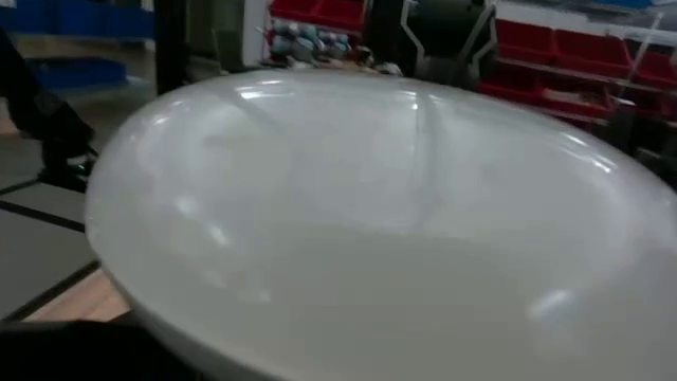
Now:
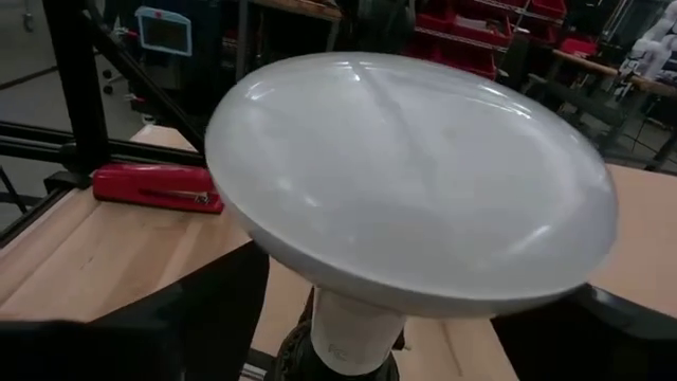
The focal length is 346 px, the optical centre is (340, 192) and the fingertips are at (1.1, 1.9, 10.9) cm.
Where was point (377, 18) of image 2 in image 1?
[434, 74]
